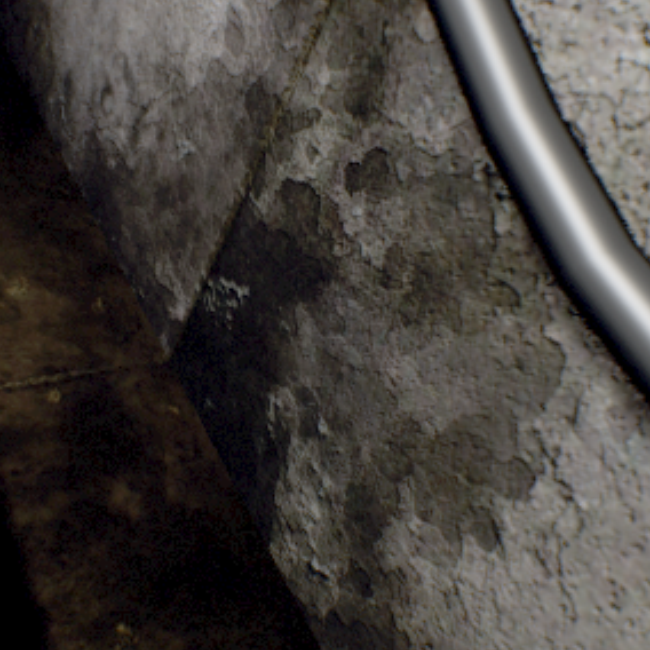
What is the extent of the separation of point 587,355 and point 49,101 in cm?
144

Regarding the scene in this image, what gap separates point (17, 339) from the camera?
4.15 feet

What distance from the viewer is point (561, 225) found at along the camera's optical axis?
2.05 feet

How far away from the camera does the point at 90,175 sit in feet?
5.13

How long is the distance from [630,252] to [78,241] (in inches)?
46.7

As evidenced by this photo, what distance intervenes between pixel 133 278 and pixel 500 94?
0.99 meters

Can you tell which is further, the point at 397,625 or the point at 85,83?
the point at 85,83

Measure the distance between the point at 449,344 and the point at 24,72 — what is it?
1486mm

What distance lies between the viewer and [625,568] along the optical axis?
755 millimetres

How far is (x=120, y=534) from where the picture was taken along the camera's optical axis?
1.11 m

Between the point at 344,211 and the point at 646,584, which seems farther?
the point at 344,211

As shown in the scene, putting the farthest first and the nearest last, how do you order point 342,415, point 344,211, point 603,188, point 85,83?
1. point 85,83
2. point 342,415
3. point 344,211
4. point 603,188

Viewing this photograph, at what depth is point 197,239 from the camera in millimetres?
1256

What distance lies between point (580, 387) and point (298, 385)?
0.44 m

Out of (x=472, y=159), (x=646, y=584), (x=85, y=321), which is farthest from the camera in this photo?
(x=85, y=321)

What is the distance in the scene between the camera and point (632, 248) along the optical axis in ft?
2.00

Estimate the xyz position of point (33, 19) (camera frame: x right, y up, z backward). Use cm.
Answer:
(-73, 77, -171)

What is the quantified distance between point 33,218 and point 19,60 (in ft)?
1.99

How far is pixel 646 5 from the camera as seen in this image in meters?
0.65

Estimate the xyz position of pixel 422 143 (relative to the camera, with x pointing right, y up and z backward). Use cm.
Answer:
(11, 21, -86)

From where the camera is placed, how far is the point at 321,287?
1.03 meters

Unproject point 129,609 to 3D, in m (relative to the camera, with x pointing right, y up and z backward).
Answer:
(-0.29, -0.41, -1.05)

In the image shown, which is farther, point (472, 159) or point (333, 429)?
point (333, 429)
